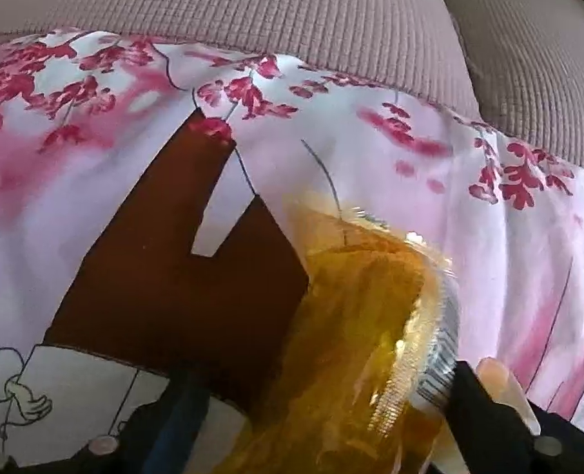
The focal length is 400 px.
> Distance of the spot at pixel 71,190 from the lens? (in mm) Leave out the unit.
143
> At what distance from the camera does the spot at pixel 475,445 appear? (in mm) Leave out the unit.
80
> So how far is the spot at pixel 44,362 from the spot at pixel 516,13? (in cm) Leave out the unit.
53.0
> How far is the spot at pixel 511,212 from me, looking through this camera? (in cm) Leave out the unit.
18.1
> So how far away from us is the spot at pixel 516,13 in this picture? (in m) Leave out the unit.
0.363
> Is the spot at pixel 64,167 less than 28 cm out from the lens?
Yes.
